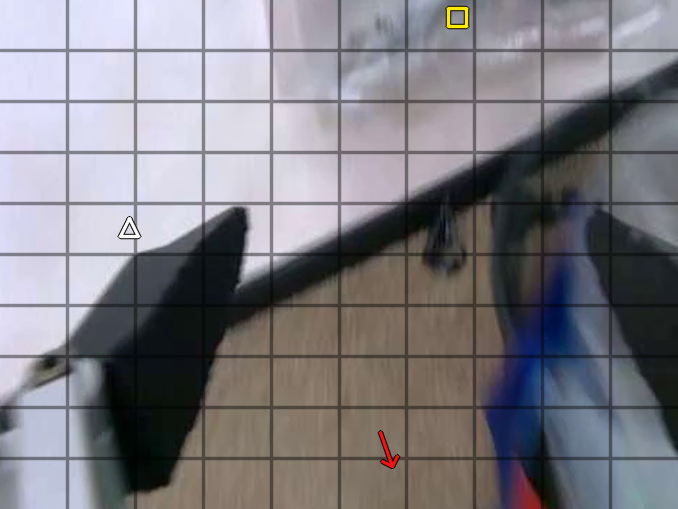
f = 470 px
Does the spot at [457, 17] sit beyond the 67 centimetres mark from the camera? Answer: no
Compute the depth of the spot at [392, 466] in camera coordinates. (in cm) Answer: 47.3 centimetres
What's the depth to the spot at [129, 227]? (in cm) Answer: 47.4 centimetres
